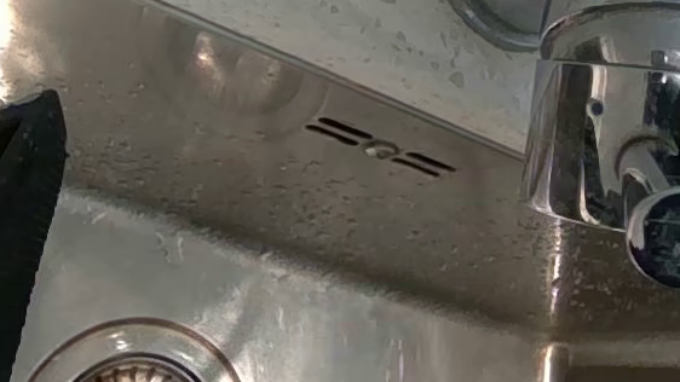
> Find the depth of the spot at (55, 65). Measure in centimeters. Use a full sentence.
Along the camera's viewing axis, the spot at (55, 65) is 24.0 centimetres out.
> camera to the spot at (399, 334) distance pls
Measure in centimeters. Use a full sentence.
Seen from the camera, the spot at (399, 334) lies at a depth of 41.3 centimetres.
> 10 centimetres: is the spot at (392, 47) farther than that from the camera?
Yep.
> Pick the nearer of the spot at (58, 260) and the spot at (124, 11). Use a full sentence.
Measured from the camera, the closer of the spot at (58, 260) and the spot at (124, 11) is the spot at (124, 11).
